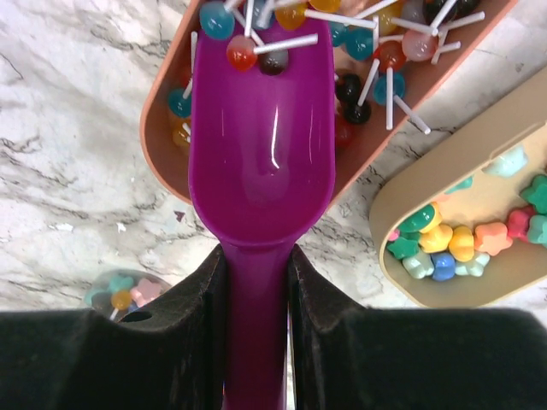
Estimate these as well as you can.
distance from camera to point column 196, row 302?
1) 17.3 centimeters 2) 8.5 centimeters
2

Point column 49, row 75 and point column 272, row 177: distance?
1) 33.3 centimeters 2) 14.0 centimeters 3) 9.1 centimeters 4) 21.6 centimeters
2

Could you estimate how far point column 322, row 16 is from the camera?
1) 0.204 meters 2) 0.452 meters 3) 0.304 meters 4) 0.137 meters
4

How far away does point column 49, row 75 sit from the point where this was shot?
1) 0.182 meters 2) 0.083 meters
1

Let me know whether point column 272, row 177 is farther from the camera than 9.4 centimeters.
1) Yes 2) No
1

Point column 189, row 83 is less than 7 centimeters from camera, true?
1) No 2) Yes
1

